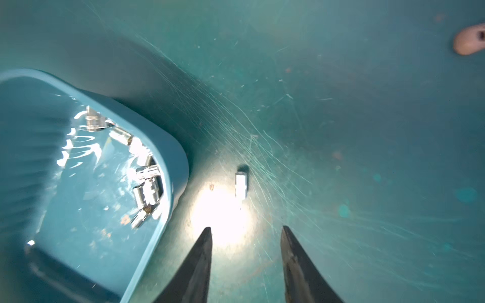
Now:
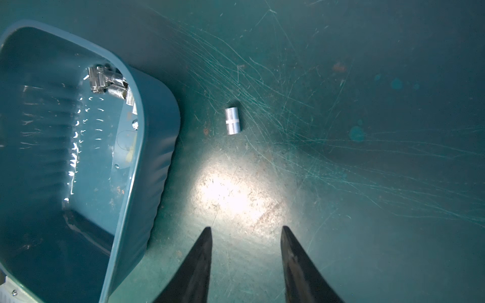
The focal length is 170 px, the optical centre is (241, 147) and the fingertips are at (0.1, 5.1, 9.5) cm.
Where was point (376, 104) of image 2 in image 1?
[360, 190]
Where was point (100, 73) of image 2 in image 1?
[101, 114]
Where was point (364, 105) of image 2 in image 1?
[352, 189]
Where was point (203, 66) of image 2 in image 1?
[218, 127]
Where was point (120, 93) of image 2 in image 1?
[125, 139]
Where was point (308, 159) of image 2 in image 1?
[302, 225]
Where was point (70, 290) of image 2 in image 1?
out of view
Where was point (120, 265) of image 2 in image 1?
out of view
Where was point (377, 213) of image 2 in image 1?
[350, 274]
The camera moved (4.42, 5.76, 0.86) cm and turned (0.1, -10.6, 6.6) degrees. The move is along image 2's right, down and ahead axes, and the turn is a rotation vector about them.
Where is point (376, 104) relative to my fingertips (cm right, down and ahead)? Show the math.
Same point in image 1: (360, 190)
Lens distortion: small, but non-square pixels can throw off triangulation
Depth ≈ 13.8 cm
Right of the camera ≈ 11.0 cm
Down from the camera ≈ -3.2 cm
Offset = (right, down, depth) − fingertips = (11.0, -3.2, 13.8) − (0.1, 5.1, 9.5) = (10.9, -8.3, 4.3) cm
Would the fingertips close on that exact spot? no
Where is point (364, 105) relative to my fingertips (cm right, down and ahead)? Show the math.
Same point in image 1: (352, 189)
Lens distortion: small, but non-square pixels can throw off triangulation
Depth ≈ 14.0 cm
Right of the camera ≈ 10.2 cm
Down from the camera ≈ -3.2 cm
Offset = (right, down, depth) − fingertips = (10.2, -3.2, 14.0) − (0.1, 5.1, 9.5) = (10.1, -8.3, 4.5) cm
Would the fingertips close on that exact spot? no
